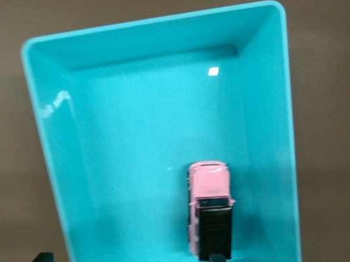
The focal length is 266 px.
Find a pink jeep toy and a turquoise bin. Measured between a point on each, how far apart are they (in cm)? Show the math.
Pink jeep toy: pixel (208, 204), depth ≈ 25.7 cm
Turquoise bin: pixel (136, 135), depth ≈ 31.1 cm
Offset in the image plane ≈ 10.2 cm
Depth offset = 31.1 - 25.7 = 5.4 cm
Straight-line distance = sqrt(offset in the image plane^2 + depth offset^2) = sqrt(10.2^2 + 5.4^2) = 11.5 cm
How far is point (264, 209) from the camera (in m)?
0.298
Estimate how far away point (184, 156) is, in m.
0.316
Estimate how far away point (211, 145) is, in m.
0.314
